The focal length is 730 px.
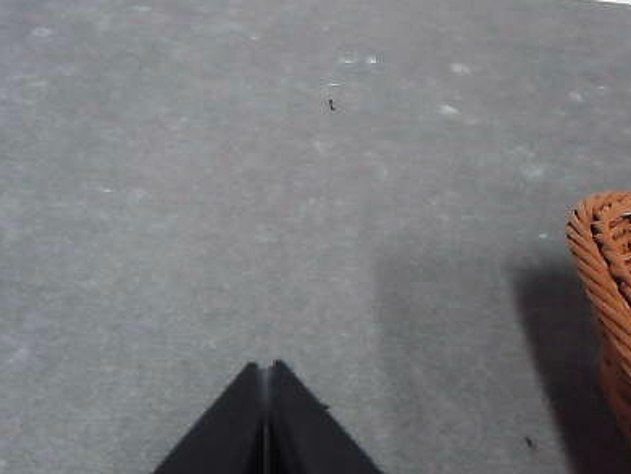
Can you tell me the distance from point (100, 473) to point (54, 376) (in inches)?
1.85

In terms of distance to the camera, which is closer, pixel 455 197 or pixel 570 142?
pixel 455 197

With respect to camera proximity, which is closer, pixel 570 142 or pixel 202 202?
pixel 202 202

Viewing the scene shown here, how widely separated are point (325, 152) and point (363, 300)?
5.12 inches

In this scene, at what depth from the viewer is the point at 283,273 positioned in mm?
337

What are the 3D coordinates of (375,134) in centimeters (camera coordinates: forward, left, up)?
(45.7, -3.7, 6.4)

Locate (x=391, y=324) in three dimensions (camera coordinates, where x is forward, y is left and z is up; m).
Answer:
(0.319, -0.032, -0.038)

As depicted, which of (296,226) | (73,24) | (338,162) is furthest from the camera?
(73,24)

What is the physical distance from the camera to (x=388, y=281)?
342 mm

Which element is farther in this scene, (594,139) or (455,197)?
(594,139)

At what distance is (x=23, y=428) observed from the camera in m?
0.25

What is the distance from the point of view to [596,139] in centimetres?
48.5

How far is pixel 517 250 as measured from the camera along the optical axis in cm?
37.5

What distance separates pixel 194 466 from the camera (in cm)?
9.1

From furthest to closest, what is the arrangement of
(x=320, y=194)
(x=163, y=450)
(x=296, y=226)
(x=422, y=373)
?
1. (x=320, y=194)
2. (x=296, y=226)
3. (x=422, y=373)
4. (x=163, y=450)

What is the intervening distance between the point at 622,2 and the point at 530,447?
23.76 inches

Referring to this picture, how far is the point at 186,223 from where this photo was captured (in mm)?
358

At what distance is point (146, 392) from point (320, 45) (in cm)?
36.3

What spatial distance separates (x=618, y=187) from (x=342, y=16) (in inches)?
11.37

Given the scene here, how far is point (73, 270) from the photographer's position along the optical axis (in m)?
0.32

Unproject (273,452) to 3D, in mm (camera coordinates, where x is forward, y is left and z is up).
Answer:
(106, 6, -31)

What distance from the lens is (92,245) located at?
334mm

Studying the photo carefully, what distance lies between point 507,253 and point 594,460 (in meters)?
0.12
